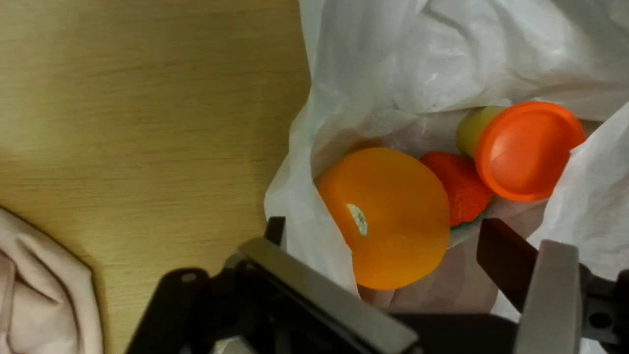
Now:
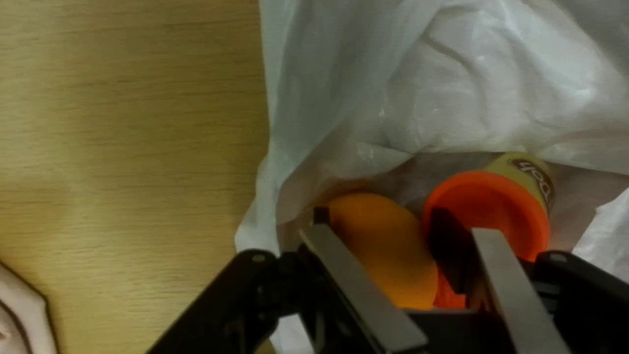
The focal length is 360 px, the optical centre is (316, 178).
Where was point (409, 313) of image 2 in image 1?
on the gripper
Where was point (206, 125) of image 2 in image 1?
[242, 103]
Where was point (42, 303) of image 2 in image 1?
[88, 273]
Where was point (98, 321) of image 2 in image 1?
[139, 289]
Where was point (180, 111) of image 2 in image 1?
[219, 90]
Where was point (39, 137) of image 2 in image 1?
[90, 118]
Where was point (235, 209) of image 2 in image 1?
[266, 178]
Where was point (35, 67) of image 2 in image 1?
[89, 54]
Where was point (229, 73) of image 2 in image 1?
[263, 56]
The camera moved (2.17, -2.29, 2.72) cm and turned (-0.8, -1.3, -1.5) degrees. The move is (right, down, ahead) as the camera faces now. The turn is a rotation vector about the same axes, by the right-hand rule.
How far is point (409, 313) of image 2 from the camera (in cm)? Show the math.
Same point in image 1: it moves with the camera, so can't triangulate
Depth by eye ≈ 9.3 cm
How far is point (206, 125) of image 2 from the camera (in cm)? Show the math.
Same point in image 1: (242, 103)
Lens distortion: small
Corrected for the turn = (242, 103) rotated by (0.8, 1.3, 1.5) degrees = (252, 96)
Shift in x = 252 - 206 = 46 px
Pixels from centre = 252 - 316 = -64 px
Depth = (focal length × move right - pixels from centre × move ahead) / shift = (360 × 2.17 - (-64) × 2.72) / 46 = (781.2 - (-174.08)) / 46 = 955.28 / 46 = 20.8 cm
